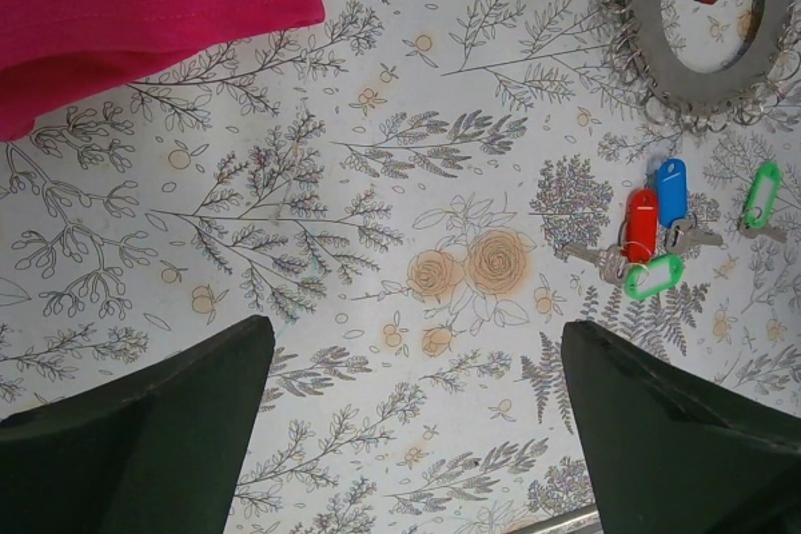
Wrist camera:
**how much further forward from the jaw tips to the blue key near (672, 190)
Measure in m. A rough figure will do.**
It's 0.17 m.

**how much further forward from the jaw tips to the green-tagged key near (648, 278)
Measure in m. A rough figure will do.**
It's 0.13 m.

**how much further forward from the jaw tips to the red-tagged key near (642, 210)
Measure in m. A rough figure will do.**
It's 0.15 m.

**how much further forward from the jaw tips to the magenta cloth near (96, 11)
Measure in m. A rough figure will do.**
It's 0.12 m.

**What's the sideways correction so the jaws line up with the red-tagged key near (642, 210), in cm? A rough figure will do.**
Best guess: 14 cm right.

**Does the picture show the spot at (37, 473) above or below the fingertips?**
In the picture, the spot at (37, 473) is below the fingertips.

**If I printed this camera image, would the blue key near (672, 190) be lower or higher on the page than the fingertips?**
In the camera image, the blue key near (672, 190) appears higher than the fingertips.

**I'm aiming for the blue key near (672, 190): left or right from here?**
For the blue key near (672, 190), it's right.

